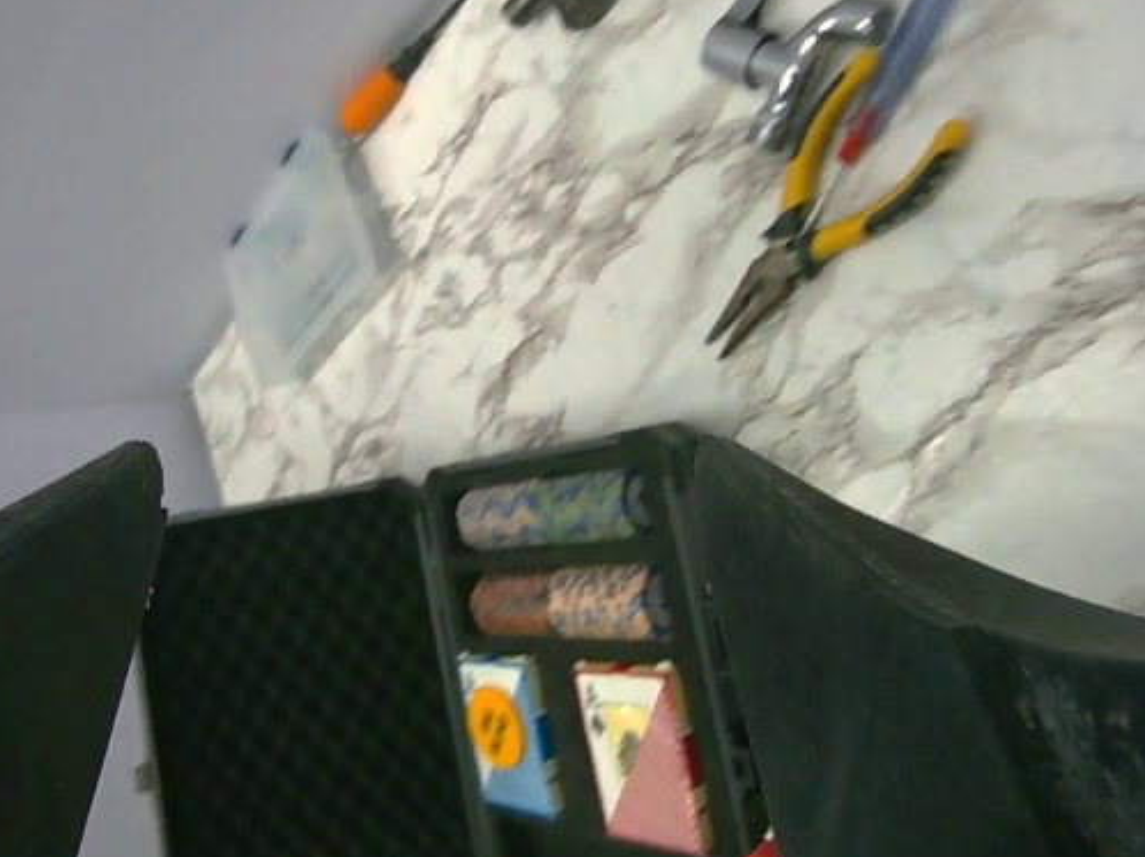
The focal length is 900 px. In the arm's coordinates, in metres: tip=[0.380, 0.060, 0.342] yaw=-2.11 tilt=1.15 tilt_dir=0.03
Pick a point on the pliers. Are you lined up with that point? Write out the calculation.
Pliers: pixel (794, 253)
Where the gripper would land if lowered vertically: (1079, 388)
Offset right in the image ~ -0.117 m
Offset up in the image ~ 0.064 m
Image right, in the arm's axes = (cos(yaw), sin(yaw)) = (cos(-2.11), sin(-2.11)) = (-0.513, -0.858)
Image up, in the arm's axes = (-sin(yaw), cos(yaw)) = (0.858, -0.513)
Move = offset right * image right + offset up * image up = -0.117 * (-0.513, -0.858) + 0.064 * (0.858, -0.513) = (0.115, 0.068) m
New position = tip + move = (0.380, 0.060) + (0.115, 0.068) = (0.495, 0.128) m
Distance to move = sqrt(0.115**2 + 0.068**2) = 0.134 m
Lined up (within 0.02 m)? 0.134 >= 0.02, so no
